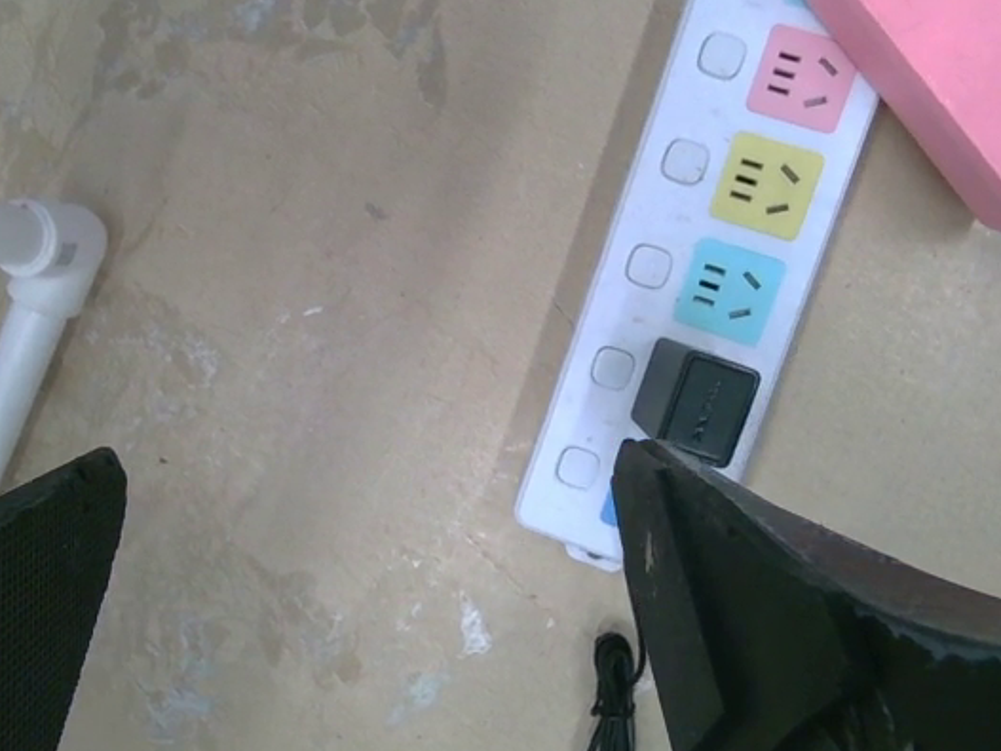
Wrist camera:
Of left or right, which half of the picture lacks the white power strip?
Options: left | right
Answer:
left
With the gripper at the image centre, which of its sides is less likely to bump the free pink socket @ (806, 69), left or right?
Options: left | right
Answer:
left
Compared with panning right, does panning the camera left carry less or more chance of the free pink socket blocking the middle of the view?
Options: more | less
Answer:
less
